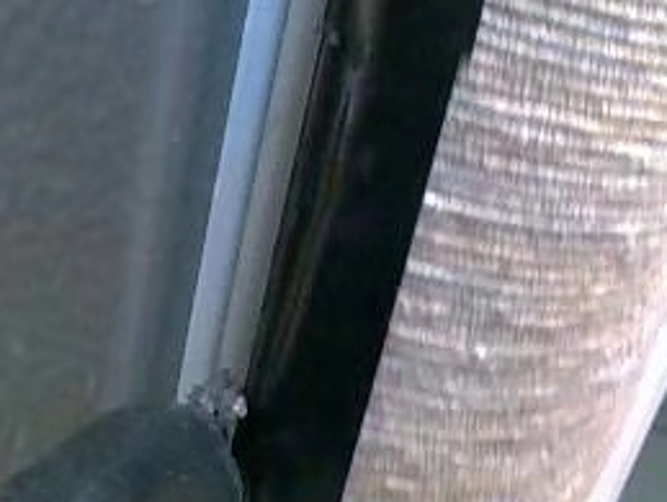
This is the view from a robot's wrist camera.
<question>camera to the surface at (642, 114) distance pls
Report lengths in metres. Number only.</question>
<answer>0.089</answer>
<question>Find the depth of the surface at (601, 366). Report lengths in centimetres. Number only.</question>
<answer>9.9</answer>
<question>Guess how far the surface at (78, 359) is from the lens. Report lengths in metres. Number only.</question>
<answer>0.109</answer>
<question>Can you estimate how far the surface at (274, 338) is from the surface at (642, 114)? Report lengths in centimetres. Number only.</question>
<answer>3.8</answer>
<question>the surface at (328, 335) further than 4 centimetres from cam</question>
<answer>Yes</answer>
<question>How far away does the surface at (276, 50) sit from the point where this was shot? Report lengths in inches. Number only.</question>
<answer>3.5</answer>
